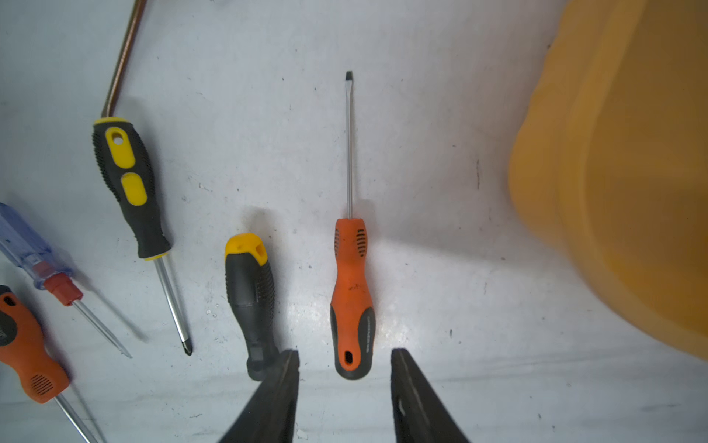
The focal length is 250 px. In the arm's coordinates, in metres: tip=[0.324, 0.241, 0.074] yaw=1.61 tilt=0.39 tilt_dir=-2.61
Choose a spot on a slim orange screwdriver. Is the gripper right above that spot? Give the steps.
Slim orange screwdriver: at (352, 319)
Spot straight below the gripper: (360, 316)
Offset right in the image: about -0.004 m
Offset up in the image: about -0.002 m
Image right, in the arm's axes = (cos(yaw), sin(yaw)) = (cos(1.61), sin(1.61)) = (-0.039, 0.999)
Image up, in the arm's axes = (-sin(yaw), cos(yaw)) = (-0.999, -0.039)
Move = offset right * image right + offset up * image up = -0.004 * (-0.039, 0.999) + (-0.002) * (-0.999, -0.039) = (0.002, -0.004) m
New position = tip + move = (0.324, 0.241) + (0.002, -0.004) = (0.326, 0.237) m
Distance to move = sqrt(0.002^2 + (-0.004)^2) = 0.004 m
Lined up (within 0.02 m)? 0.004 < 0.02, so yes
